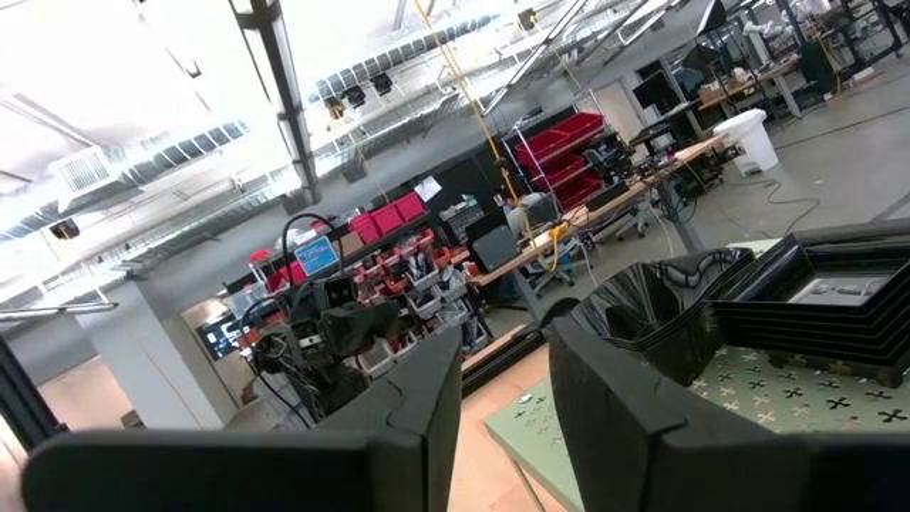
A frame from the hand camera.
Input: Still short of the stand at pixel (818,316) after the jaws advance 3 cm straight ahead? Answer in JSON.
Output: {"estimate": true}
Input: The stand at pixel (818,316), left of the hand or right of it? Answer in JSON.
Output: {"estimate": "right"}
